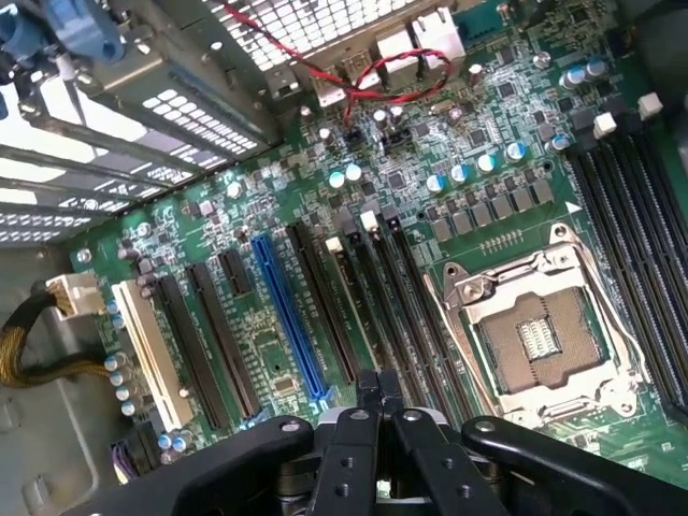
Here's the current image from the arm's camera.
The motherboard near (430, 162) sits 0.218 metres from the camera.
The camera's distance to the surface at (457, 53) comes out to 0.185 metres.
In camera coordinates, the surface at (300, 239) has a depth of 0.220 metres.
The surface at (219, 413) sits 0.234 metres from the camera.
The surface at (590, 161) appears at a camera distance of 0.206 metres.
